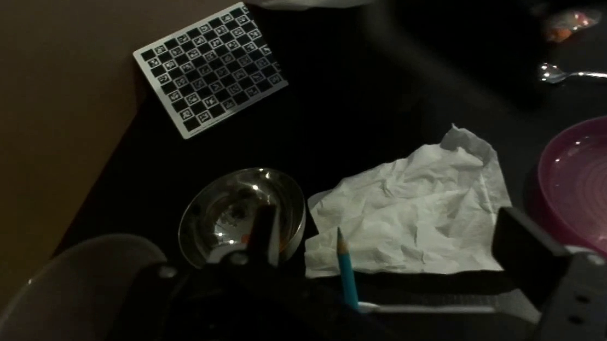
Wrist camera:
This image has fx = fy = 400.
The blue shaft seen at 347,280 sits 228 mm from the camera.
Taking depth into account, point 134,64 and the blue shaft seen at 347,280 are 565 mm apart.
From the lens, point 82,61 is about 545 mm away.
